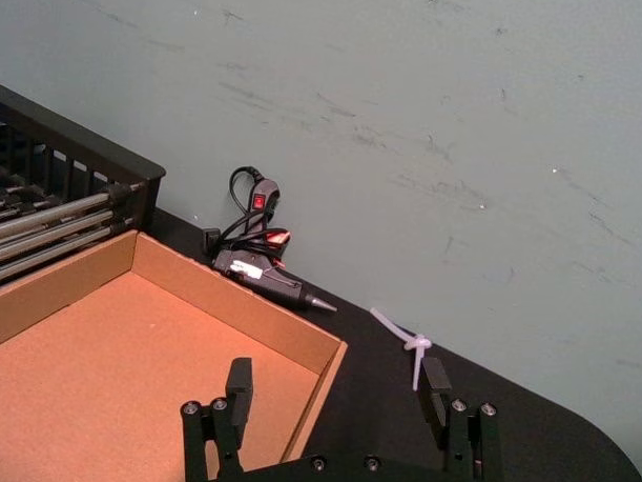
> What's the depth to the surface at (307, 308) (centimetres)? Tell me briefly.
About 40.4 cm.
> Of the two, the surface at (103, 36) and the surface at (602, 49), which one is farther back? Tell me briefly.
the surface at (103, 36)
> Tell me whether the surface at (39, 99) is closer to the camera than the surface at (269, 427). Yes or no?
No
